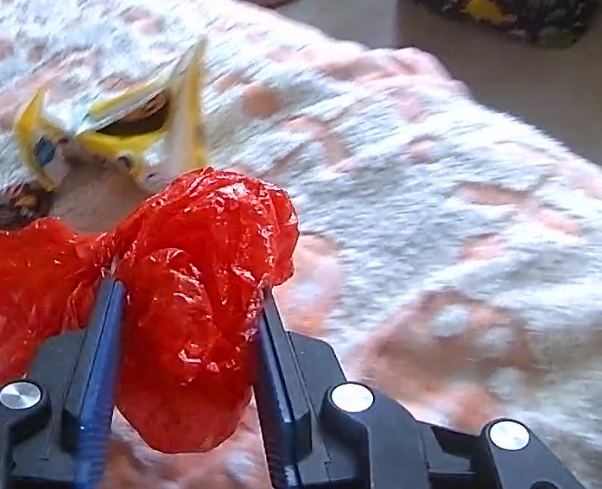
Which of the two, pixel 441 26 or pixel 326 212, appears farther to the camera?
pixel 441 26

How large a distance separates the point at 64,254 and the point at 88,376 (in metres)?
0.064

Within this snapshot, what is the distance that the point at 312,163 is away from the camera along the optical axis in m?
0.223

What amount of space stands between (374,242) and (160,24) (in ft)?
0.686

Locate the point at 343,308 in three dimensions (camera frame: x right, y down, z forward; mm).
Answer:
(15, 22, 182)

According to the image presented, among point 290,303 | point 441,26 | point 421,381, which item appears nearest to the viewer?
point 421,381

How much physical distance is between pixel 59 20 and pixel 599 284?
15.41 inches

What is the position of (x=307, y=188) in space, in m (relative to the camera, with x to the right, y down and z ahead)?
(0.003, -0.023, 0.217)

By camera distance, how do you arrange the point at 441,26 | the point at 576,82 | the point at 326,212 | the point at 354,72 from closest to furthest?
the point at 326,212 → the point at 354,72 → the point at 576,82 → the point at 441,26

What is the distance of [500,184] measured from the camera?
0.202m

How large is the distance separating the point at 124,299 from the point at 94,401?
0.033 metres

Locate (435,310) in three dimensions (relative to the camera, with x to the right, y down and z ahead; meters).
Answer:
(0.045, 0.022, 0.170)

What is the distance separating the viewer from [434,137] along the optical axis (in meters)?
0.219

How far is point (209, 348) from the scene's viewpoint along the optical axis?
10.6 centimetres

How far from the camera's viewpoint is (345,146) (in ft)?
0.741

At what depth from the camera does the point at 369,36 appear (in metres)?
1.116

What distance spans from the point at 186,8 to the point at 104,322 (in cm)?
28.6

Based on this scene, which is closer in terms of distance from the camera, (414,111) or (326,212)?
(326,212)

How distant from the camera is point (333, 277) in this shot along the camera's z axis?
0.191m

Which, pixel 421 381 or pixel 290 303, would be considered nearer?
pixel 421 381

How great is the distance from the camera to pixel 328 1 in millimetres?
1235

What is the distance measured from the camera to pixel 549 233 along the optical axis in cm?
18.5

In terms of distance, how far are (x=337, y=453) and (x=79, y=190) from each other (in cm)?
20.4
